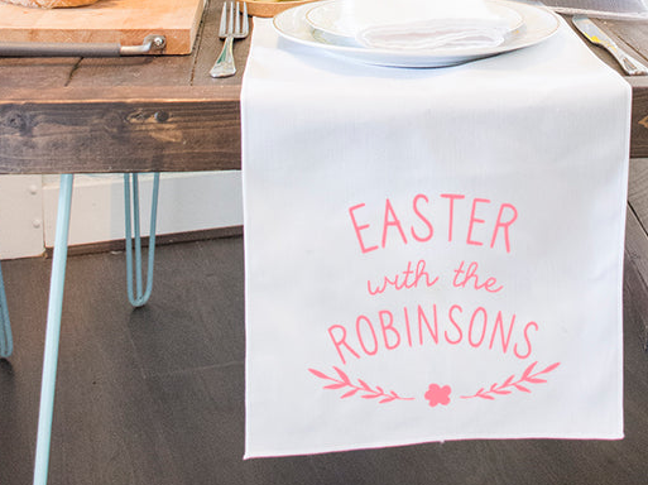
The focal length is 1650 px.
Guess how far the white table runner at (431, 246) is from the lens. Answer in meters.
I'd say 1.57 m.
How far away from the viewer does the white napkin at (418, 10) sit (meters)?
Estimated at 1.61 m.
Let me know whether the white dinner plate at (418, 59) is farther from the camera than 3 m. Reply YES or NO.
NO
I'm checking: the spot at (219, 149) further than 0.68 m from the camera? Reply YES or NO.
YES
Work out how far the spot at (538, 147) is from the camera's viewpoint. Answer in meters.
Maybe 1.55 m.
